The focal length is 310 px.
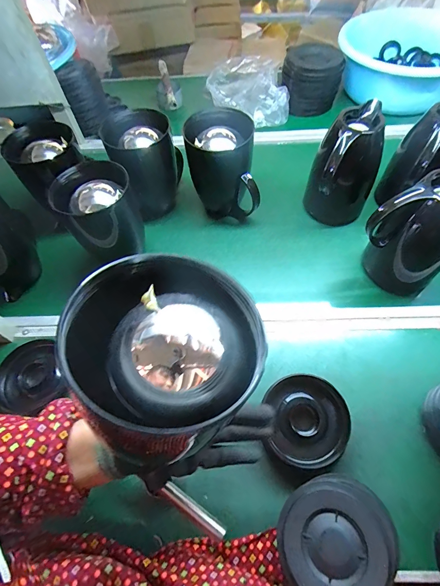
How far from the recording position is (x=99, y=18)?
1.35 metres

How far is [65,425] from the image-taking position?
32.8 cm

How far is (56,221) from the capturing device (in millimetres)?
687

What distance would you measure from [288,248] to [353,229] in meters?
0.15

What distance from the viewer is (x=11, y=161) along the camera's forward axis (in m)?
0.55

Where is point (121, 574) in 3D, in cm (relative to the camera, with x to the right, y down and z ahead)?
(-9.7, 27.8, 31.0)

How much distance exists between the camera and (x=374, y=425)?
0.47 metres

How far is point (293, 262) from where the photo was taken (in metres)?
0.63

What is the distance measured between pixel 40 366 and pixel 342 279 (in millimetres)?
577

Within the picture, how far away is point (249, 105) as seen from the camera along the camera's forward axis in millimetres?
886

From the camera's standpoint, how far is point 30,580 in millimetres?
244

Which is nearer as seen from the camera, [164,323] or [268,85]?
[164,323]

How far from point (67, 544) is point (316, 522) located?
28.7 cm

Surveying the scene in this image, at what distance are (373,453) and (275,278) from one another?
327mm

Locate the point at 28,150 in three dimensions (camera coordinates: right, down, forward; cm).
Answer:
(-35.1, -26.2, 57.4)

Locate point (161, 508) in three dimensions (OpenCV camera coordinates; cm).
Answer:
(-8.2, 29.8, 43.3)

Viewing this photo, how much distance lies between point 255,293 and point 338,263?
7.29 inches

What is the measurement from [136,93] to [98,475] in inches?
42.53

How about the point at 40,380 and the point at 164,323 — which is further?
the point at 40,380

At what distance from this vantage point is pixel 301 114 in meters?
0.90

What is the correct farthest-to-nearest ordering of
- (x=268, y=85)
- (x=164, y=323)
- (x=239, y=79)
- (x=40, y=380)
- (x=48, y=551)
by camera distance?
(x=239, y=79) → (x=268, y=85) → (x=40, y=380) → (x=48, y=551) → (x=164, y=323)

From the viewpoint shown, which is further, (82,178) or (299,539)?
(82,178)

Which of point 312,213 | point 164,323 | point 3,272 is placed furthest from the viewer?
point 312,213
